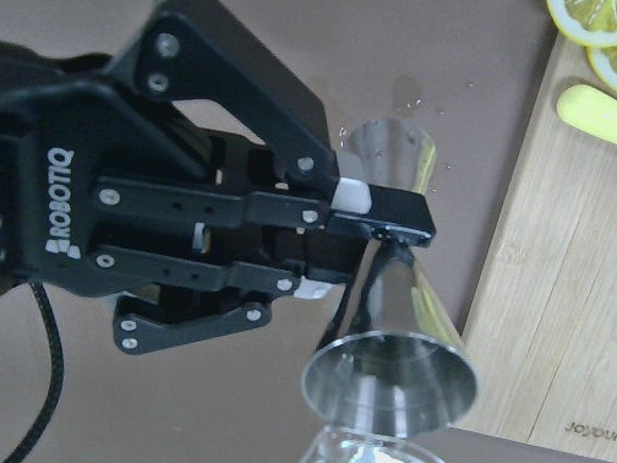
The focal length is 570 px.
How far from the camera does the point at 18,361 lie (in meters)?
0.47

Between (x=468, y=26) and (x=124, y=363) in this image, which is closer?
(x=468, y=26)

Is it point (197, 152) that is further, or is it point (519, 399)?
point (519, 399)

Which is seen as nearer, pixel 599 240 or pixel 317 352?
pixel 317 352

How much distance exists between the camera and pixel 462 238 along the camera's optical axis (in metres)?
0.37

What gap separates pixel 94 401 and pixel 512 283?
0.35 meters

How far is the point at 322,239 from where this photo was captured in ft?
0.68

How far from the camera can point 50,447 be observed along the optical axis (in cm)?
49.9

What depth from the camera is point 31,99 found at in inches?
5.84

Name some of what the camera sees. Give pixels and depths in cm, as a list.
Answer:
- upright steel jigger (392, 368): 17.4 cm

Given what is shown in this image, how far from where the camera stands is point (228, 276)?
189 mm

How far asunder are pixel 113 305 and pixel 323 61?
0.664 ft

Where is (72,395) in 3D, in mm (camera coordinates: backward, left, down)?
(-472, 197, 137)

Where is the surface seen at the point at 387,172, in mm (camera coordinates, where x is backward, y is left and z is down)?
(-212, -30, -22)

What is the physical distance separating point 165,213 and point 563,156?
249 millimetres

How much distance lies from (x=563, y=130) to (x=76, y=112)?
267 millimetres

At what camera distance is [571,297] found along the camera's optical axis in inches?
13.99

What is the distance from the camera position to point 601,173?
0.32 m
